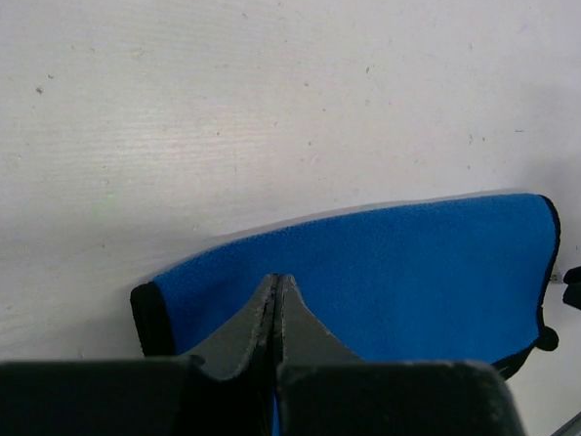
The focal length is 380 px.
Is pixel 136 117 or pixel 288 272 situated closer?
pixel 136 117

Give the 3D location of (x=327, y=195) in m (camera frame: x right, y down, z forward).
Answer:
(0.020, -0.013, 0.207)

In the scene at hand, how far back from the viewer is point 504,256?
0.266m

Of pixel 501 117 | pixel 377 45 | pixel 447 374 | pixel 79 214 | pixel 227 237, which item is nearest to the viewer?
pixel 447 374

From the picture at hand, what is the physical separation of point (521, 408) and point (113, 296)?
334 millimetres

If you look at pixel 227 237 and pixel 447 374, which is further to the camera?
pixel 227 237

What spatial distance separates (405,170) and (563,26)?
237 millimetres

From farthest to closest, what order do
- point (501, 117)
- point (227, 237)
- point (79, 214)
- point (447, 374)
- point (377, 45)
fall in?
point (501, 117) > point (377, 45) > point (227, 237) > point (79, 214) > point (447, 374)

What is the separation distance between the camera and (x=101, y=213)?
15.4 centimetres

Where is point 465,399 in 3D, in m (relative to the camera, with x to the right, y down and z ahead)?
(0.015, 0.015, 0.031)

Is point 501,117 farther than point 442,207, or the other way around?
point 501,117

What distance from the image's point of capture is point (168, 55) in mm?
165

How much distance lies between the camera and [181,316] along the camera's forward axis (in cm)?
16.0

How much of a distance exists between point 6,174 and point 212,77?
0.090 metres

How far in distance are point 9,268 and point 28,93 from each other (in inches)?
2.54

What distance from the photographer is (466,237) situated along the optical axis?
0.245 meters

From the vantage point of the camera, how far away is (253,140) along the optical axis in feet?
0.608

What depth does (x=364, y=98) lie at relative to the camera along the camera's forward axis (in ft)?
0.717

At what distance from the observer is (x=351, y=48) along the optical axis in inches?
8.37

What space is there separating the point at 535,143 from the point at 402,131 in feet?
0.507

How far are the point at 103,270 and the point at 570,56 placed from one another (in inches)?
16.15

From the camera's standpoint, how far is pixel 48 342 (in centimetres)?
14.6

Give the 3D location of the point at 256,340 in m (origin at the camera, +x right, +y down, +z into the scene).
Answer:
(-0.008, 0.027, 0.085)
